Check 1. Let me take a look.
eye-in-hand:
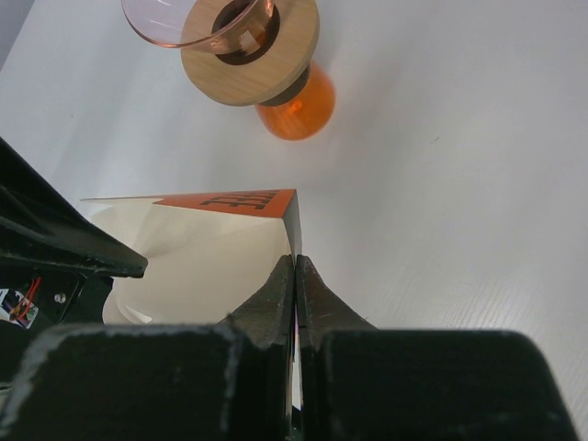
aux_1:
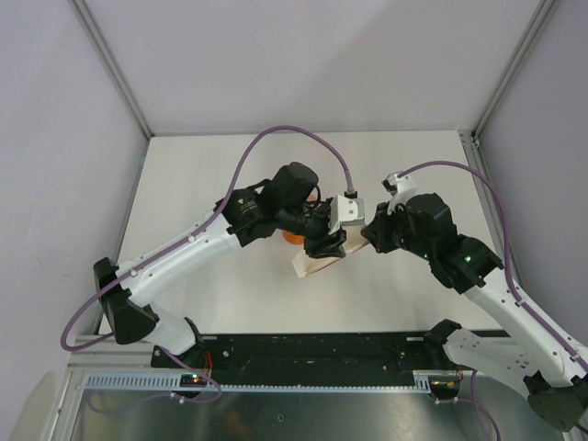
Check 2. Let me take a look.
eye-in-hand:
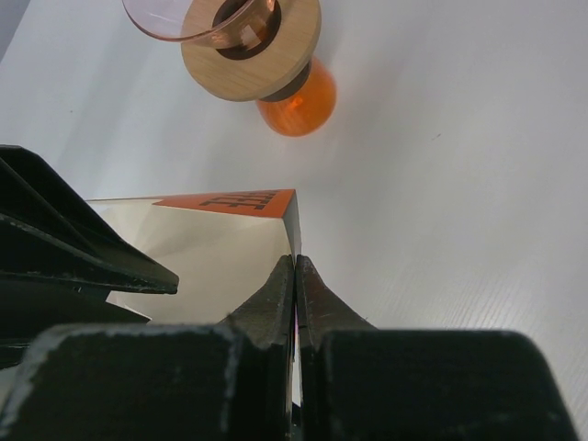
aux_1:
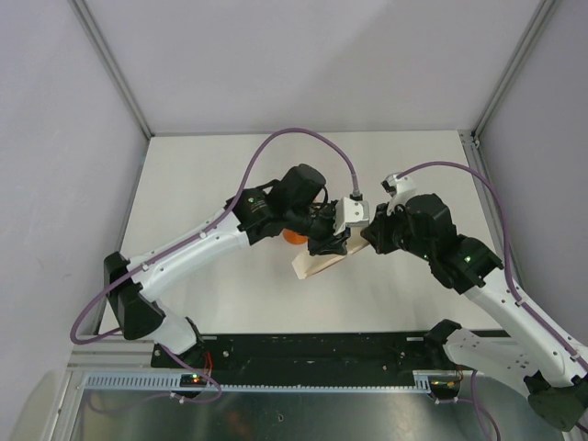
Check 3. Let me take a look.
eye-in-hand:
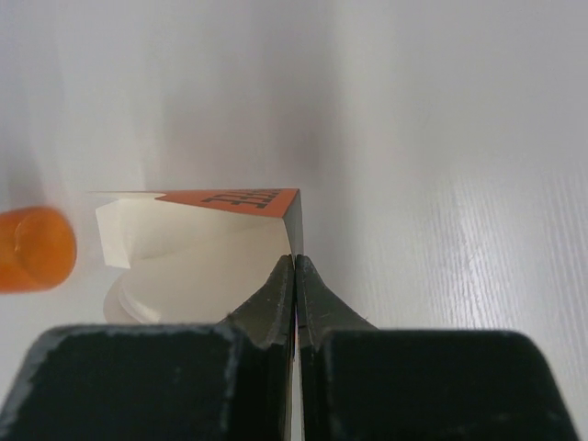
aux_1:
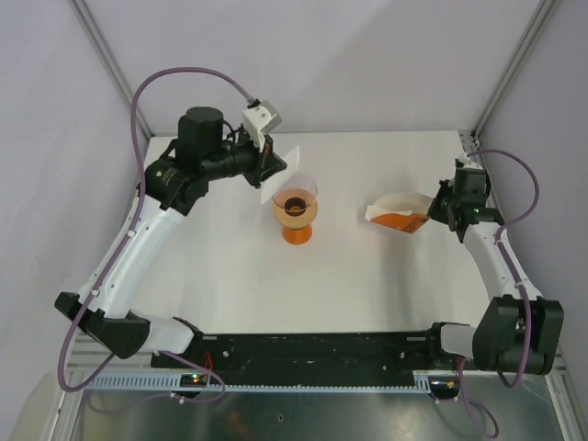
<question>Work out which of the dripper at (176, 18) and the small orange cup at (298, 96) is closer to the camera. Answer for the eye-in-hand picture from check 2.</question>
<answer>That would be the dripper.</answer>
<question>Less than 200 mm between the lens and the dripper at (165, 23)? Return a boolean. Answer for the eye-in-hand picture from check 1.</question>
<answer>false</answer>
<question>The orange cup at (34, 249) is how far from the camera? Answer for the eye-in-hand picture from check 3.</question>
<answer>Roughly 337 mm.</answer>
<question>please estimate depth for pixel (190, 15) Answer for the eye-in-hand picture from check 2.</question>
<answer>The camera is 300 mm from pixel (190, 15).</answer>
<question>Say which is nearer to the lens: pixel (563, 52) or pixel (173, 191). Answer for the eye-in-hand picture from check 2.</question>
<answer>pixel (563, 52)</answer>
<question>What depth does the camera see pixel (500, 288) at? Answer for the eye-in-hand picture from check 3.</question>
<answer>I'd say 267 mm.</answer>
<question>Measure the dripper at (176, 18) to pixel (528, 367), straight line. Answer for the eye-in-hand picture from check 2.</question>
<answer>Approximately 336 mm.</answer>
